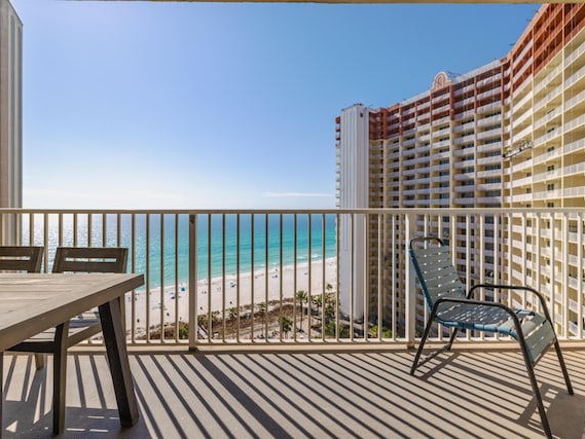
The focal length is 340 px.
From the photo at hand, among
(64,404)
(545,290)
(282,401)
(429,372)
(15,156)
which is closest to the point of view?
(64,404)

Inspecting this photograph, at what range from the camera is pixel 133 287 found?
5.02 feet

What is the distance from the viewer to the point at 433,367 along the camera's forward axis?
2.20 m

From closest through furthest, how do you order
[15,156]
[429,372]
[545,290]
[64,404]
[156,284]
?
1. [64,404]
2. [429,372]
3. [15,156]
4. [545,290]
5. [156,284]

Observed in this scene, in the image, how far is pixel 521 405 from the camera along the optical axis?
5.81 ft

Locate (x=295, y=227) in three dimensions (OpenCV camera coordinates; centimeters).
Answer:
(2, 6, 269)

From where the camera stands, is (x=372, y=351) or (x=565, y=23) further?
(x=565, y=23)

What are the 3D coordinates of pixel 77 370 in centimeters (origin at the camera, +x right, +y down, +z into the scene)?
(-136, 96, 211)

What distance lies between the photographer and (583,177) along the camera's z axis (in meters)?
12.9

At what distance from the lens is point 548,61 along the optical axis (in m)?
14.8

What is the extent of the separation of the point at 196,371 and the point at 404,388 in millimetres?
1259

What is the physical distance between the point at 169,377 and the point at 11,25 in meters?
4.17

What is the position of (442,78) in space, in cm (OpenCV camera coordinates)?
(852, -800, 1932)

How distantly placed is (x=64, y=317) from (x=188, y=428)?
841mm

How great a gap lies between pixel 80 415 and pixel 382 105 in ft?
101

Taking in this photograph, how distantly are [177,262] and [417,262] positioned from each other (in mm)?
1755

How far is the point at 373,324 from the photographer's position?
1629 centimetres

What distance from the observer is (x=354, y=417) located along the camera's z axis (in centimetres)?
165

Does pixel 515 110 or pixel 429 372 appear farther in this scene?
pixel 515 110

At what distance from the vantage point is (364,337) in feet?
8.56

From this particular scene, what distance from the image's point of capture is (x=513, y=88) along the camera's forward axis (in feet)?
57.8

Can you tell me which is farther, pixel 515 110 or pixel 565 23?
pixel 515 110

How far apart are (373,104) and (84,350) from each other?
2989 centimetres
